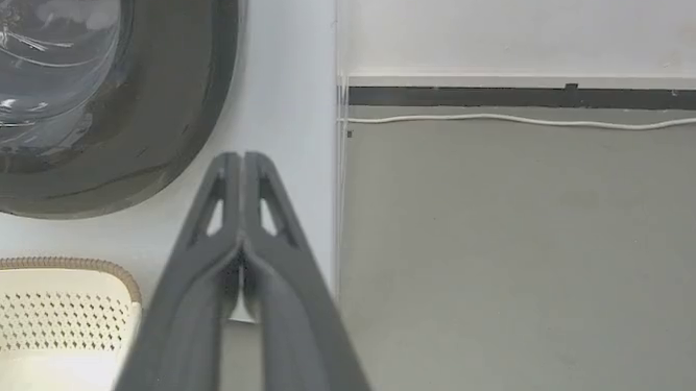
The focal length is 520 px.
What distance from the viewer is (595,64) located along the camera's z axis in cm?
97.7

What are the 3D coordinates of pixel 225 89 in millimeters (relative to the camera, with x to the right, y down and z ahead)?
(-87, -76, 356)

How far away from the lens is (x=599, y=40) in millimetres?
949

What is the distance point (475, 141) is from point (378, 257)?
0.328 meters

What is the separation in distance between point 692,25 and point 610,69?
5.19 inches

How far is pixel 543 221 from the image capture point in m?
0.829

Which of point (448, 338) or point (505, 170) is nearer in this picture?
point (448, 338)

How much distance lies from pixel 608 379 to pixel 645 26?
0.594 meters

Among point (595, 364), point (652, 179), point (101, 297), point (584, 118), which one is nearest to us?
point (101, 297)

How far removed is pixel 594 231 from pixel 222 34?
0.665 m

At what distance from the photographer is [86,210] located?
457 millimetres

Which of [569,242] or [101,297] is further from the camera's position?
[569,242]

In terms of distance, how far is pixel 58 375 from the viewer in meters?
0.587

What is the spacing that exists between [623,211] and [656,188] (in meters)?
0.084

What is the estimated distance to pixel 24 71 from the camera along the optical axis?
1.467 feet

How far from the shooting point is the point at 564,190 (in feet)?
2.888

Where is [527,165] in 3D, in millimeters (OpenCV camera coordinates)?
(287, -53, 925)

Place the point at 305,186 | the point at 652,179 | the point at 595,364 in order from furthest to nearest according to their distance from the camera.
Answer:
the point at 652,179
the point at 595,364
the point at 305,186

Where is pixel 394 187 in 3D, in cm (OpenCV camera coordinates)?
(7.2, -1.5, 87.9)

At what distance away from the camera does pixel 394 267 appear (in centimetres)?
75.8

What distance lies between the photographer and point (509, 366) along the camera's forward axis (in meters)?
0.659

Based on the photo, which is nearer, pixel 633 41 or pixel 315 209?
pixel 315 209

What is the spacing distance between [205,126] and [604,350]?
54.6 centimetres
